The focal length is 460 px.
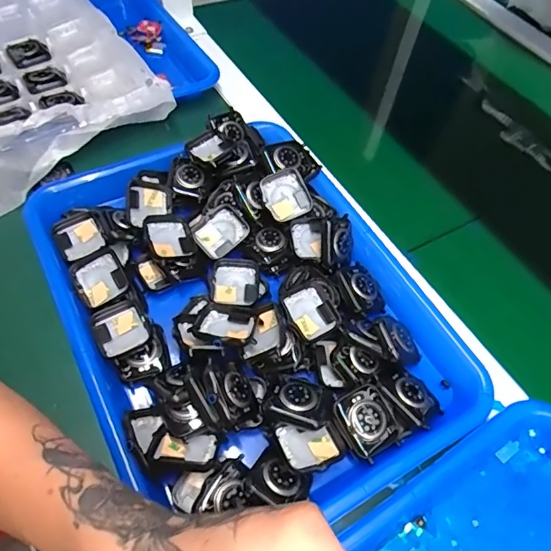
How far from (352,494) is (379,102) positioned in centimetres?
81.5

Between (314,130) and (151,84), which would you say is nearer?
(151,84)

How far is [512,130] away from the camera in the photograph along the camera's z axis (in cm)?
70.0

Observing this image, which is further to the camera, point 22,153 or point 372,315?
point 22,153

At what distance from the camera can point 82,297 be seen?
1.142ft

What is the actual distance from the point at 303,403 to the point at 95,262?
0.192m

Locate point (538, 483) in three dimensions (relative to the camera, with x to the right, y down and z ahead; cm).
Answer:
(17.8, 14.1, 31.2)

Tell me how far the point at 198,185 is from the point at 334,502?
0.884 ft

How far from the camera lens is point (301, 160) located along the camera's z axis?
407 mm

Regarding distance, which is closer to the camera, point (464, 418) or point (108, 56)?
point (464, 418)

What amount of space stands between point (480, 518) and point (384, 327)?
135 millimetres

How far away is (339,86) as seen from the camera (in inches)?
34.74

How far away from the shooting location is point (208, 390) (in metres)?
0.295

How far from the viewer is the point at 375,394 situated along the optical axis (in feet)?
1.019

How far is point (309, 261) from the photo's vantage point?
1.234 ft

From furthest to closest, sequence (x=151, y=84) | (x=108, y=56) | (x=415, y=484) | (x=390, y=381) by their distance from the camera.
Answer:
(x=108, y=56) → (x=151, y=84) → (x=390, y=381) → (x=415, y=484)

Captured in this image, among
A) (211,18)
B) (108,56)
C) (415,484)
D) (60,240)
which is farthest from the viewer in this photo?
(211,18)

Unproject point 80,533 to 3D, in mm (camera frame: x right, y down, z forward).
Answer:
(-87, 115, 205)

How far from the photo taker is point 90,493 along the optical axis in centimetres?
21.7

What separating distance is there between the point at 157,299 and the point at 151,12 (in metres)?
0.437

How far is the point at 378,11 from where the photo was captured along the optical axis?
76.8 centimetres

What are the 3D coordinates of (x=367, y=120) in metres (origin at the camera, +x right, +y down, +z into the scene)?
(0.191, -0.322, 0.957)

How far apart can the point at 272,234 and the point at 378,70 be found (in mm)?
623
